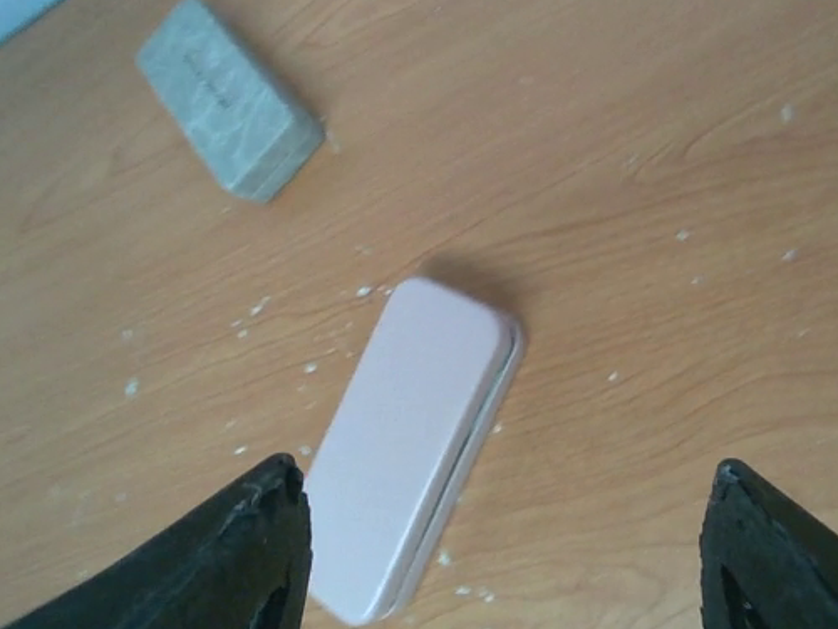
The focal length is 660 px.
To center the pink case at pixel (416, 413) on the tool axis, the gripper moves 4.1 centimeters to the left and 13.6 centimeters down.
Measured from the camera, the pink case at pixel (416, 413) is 31.2 centimeters away.
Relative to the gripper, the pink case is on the left.
